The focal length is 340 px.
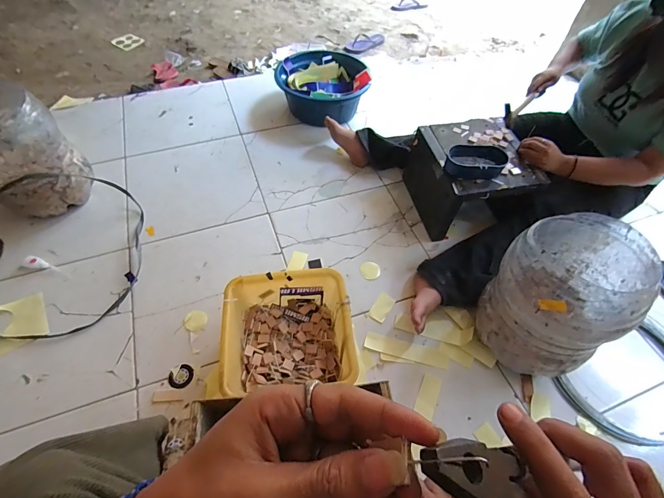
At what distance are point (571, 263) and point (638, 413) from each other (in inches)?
14.29

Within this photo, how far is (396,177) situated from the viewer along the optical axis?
113.7cm

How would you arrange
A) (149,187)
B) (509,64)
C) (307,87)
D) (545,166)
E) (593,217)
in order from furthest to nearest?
(509,64), (307,87), (149,187), (545,166), (593,217)

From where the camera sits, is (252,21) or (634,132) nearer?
(634,132)

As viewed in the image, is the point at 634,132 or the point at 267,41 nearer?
the point at 634,132

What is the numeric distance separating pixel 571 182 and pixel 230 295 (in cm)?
90.5

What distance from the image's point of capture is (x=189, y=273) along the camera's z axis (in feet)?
2.988

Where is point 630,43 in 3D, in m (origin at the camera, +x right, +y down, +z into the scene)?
(0.720, -0.496, 0.825)

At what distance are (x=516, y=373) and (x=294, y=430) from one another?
2.576 feet

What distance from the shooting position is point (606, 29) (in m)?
0.907

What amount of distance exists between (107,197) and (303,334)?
739 millimetres

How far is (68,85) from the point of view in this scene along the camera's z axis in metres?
1.640

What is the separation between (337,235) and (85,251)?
69.4 cm

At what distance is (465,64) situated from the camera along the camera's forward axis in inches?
59.61

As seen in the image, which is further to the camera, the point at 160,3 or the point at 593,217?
the point at 160,3

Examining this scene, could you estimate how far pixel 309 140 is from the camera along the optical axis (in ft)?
3.994

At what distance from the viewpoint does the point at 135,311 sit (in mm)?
849

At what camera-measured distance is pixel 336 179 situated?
1126 millimetres

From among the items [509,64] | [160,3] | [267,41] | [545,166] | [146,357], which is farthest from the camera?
[160,3]

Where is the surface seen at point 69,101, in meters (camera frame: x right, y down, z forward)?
(-1.130, -0.633, 1.472)

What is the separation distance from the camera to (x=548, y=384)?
78.5 cm

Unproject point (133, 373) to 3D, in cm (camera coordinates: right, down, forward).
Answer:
(-44.6, 28.0, 76.7)

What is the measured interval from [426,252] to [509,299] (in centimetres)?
33.5
